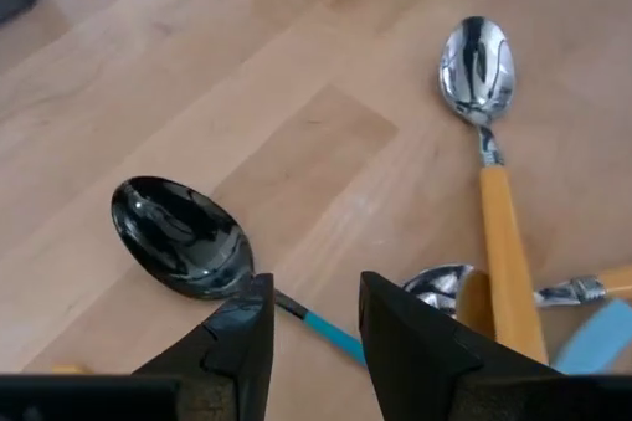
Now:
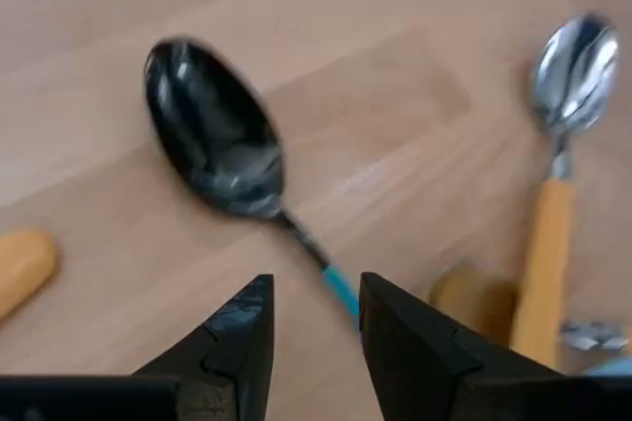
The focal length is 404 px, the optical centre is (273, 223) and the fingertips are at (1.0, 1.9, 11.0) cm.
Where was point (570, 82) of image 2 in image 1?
[472, 81]
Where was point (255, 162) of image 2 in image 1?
[218, 250]
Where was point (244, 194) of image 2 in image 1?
[215, 280]
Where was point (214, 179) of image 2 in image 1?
[187, 276]
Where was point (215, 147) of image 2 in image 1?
[179, 251]
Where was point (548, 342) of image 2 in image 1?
[531, 319]
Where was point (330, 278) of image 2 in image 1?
[311, 326]
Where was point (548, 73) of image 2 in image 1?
[452, 78]
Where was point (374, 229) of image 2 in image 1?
[341, 267]
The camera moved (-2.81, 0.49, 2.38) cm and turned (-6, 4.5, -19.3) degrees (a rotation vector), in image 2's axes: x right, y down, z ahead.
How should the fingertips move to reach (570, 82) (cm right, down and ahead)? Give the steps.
Match in image 1: (472, 81)
Lens distortion: small
With the camera's turn undone = (472, 81) rotated by (6, -4.5, 19.3) degrees = (482, 109)
Shift in x = 482 − 570 = -88 px
Pixels from centre = 482 − 273 = 209 px
Depth = (focal length × move right − pixels from centre × move ahead) ÷ shift = (404 × (-2.81) − 209 × 2.38) ÷ (-88) = (-1135.24 − 497.42) ÷ (-88) = -1632.66 ÷ (-88) = 18.6 cm
Right of the camera ≈ 13.9 cm
Down from the camera ≈ -6.6 cm
Offset = (right, down, depth) − fingertips = (13.9, -6.6, 18.6) − (1.0, 1.9, 11.0) = (12.9, -8.5, 7.6) cm
Between the fingers? no
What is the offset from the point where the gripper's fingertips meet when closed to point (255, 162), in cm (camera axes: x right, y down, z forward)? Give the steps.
Match in image 1: (218, 250)
Lens distortion: small
With the camera's turn undone = (218, 250) rotated by (6, -4.5, 19.3) degrees = (187, 183)
Shift in x = 187 − 255 = -68 px
Pixels from centre = 187 − 273 = -86 px
Depth = (focal length × move right − pixels from centre × move ahead) ÷ shift = (404 × (-2.81) − (-86) × 2.38) ÷ (-68) = (-1135.24 − (-204.68)) ÷ (-68) = -930.56 ÷ (-68) = 13.7 cm
Right of the camera = (x − centre x) × depth ÷ focal length = (255 − 273) × 13.7 ÷ 404 = -0.6 cm
Down from the camera = (y − centre y) × depth ÷ focal length = (162 − 223) × 13.7 ÷ 404 = -2.1 cm
Offset = (right, down, depth) − fingertips = (-0.6, -2.1, 13.7) − (1.0, 1.9, 11.0) = (-1.6, -4.0, 2.7) cm
Between the fingers? no
